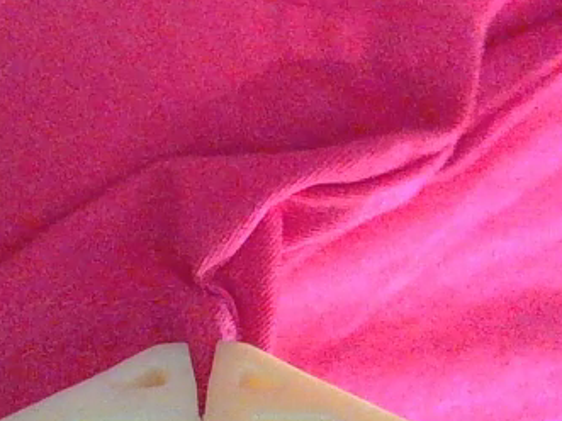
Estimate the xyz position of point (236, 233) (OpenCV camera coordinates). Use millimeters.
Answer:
(-7, 3, 105)

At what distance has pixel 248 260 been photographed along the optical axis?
110 mm

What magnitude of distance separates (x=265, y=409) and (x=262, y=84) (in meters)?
0.056

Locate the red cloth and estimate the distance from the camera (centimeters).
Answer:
(65, 33), 9.7 centimeters

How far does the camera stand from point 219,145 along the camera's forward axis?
0.112 meters

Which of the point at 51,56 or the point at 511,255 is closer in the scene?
the point at 51,56

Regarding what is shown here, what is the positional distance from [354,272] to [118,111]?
0.056m

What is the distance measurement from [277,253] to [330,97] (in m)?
0.028

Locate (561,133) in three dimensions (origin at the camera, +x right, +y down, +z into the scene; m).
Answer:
(0.054, -0.015, 0.137)

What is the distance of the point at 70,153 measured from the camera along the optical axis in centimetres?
10.3

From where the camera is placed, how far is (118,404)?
0.074m

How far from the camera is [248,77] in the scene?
0.110m

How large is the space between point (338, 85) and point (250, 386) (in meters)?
0.056

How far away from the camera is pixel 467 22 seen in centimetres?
11.5

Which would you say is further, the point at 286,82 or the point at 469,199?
the point at 469,199

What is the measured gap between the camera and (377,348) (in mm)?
145

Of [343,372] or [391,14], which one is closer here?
[391,14]

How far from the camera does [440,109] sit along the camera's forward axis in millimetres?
119
